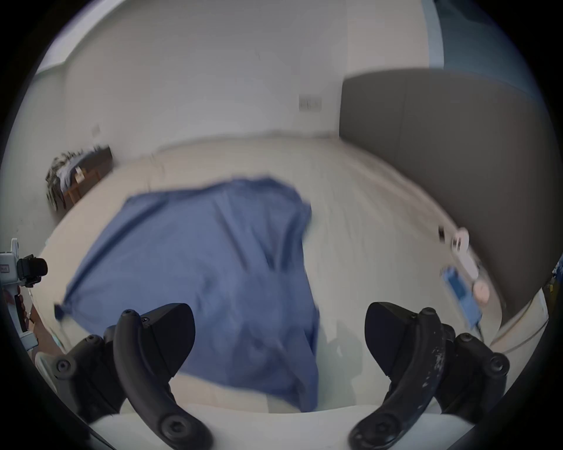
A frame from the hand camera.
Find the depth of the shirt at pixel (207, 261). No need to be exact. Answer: 28 cm
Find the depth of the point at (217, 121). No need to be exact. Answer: 107 cm
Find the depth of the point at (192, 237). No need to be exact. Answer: 33 cm
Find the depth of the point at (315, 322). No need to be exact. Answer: 20 cm
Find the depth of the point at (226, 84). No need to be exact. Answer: 89 cm
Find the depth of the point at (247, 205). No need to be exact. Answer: 39 cm
